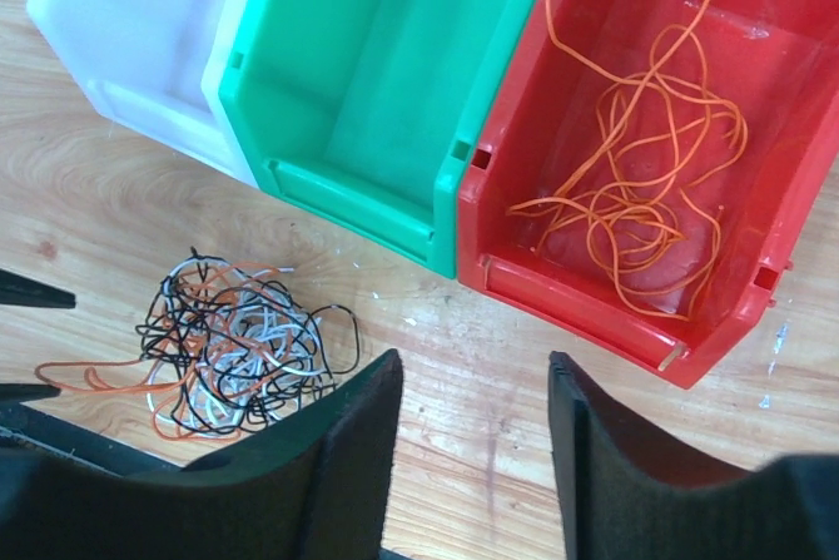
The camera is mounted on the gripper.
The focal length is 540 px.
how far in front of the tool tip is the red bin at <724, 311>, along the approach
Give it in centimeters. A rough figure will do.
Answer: For the fingertips to be even with the red bin at <724, 311>, the arm must advance 5 centimeters.
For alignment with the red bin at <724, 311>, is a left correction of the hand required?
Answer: No.
